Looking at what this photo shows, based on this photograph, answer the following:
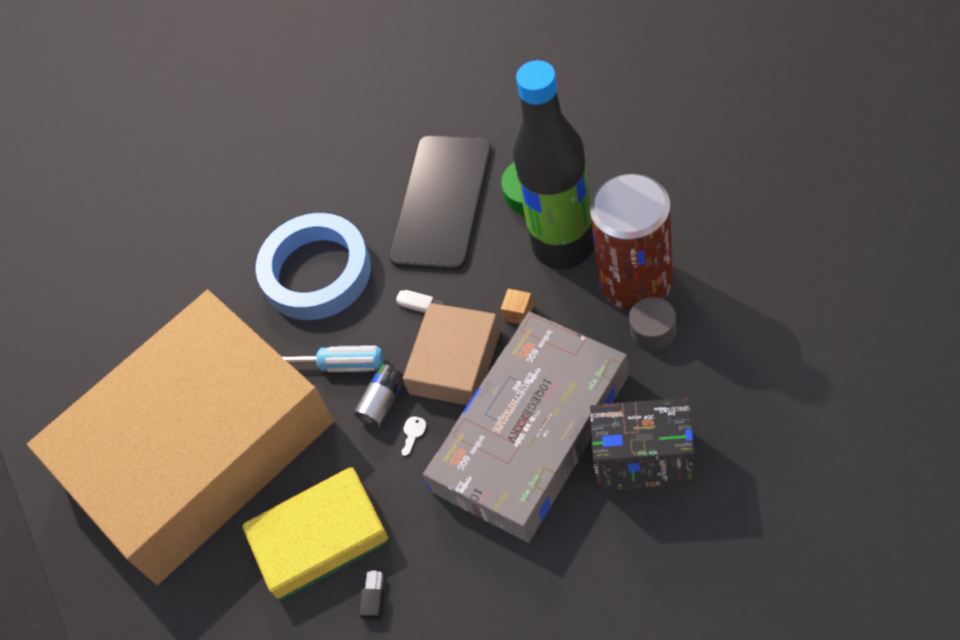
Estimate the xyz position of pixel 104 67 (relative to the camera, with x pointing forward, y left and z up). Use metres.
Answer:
(1.363, 0.419, 0.282)

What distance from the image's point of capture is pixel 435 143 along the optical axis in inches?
48.12

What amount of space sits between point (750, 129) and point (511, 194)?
242mm

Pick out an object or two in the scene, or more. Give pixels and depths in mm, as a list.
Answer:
- screwdriver (344, 359): 1092 mm

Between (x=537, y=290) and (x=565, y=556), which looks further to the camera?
(x=537, y=290)

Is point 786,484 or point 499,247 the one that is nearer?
point 786,484

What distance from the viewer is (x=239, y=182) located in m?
1.246

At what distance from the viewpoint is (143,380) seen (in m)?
1.061

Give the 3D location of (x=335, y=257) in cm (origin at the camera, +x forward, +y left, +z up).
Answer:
(117.9, 14.0, 6.0)

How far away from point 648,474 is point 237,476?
0.341m

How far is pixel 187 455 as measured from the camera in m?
1.016

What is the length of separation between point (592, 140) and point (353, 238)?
0.840 feet

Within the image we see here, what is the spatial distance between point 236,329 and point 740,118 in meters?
0.524

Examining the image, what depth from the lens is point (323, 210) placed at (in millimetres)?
1211

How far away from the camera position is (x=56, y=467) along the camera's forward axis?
40.51 inches

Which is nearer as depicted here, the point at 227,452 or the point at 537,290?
the point at 227,452

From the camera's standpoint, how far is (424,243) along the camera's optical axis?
3.809ft

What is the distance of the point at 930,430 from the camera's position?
3.270 feet
